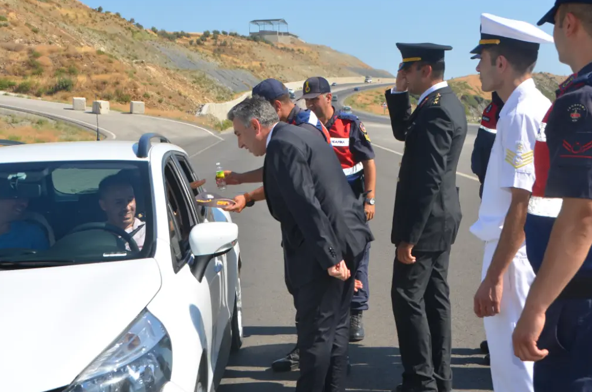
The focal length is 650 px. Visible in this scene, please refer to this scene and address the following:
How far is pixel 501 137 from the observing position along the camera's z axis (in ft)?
9.90

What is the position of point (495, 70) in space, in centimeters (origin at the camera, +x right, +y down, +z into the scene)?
(100, -63, 324)

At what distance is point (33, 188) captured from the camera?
3.72 meters

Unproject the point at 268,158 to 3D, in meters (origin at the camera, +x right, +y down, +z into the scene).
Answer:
(-0.14, -0.20, 3.42)

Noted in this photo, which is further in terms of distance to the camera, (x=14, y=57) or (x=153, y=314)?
(x=14, y=57)

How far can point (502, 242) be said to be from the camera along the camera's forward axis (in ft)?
8.77

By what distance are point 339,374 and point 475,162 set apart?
4.70ft

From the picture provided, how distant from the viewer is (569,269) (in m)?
1.95

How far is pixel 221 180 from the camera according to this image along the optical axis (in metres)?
4.71

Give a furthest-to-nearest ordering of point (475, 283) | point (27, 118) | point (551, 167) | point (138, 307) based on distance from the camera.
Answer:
point (27, 118) > point (475, 283) > point (138, 307) > point (551, 167)

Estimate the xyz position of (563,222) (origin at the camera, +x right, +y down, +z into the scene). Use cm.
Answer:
(80, 8, 195)

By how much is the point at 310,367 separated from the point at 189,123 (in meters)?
37.3

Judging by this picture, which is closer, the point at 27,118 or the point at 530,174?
the point at 530,174

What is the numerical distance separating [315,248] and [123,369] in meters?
1.25

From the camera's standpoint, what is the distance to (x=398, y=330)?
4072 millimetres

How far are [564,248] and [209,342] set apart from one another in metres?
1.90

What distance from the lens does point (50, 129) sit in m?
29.3

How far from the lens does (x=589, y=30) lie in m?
2.11

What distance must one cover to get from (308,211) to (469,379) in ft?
6.58

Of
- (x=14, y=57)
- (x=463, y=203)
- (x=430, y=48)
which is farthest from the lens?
(x=14, y=57)

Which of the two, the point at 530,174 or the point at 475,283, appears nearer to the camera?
the point at 530,174

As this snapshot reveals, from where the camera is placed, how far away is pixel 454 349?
5.04 m

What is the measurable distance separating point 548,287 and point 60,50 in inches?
2409
